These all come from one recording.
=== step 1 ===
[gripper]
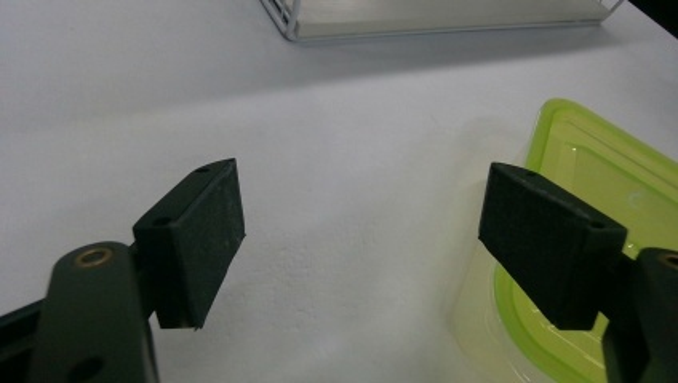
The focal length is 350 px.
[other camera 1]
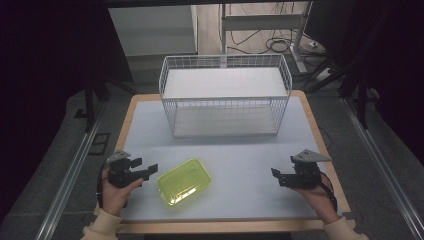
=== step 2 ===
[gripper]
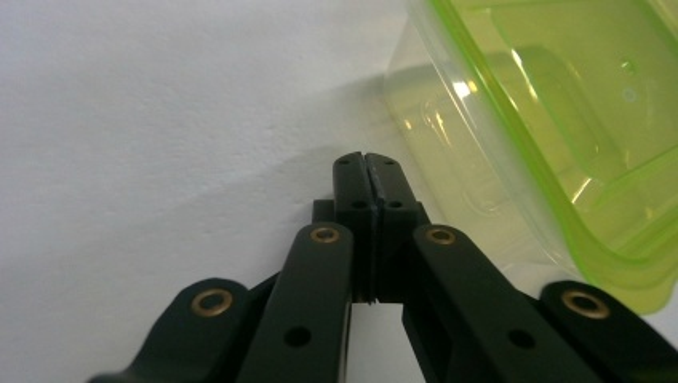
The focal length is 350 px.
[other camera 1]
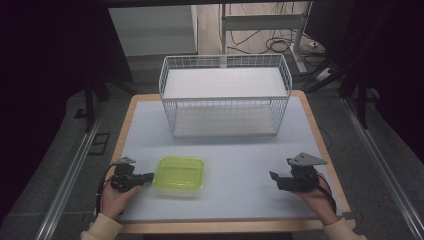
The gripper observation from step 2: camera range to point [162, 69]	11 cm
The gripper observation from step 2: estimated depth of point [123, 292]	8 cm
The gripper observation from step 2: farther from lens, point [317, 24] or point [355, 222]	Point [317, 24]
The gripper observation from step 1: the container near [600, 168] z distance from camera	26 cm
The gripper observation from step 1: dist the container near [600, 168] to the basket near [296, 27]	24 cm
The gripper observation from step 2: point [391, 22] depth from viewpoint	16 cm
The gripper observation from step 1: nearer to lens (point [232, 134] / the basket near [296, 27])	Point [232, 134]
